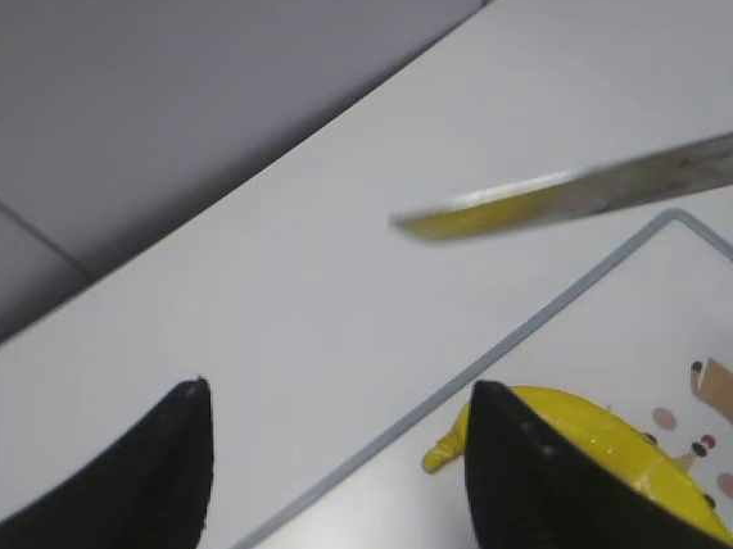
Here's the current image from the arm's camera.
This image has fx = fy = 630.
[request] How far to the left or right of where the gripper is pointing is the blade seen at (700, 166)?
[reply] With respect to the gripper tips, the lateral displacement of the blade seen at (700, 166) is 23.2 cm right.
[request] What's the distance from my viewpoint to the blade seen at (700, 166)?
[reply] Along the camera's viewing axis, the blade seen at (700, 166) is 40.1 cm out.
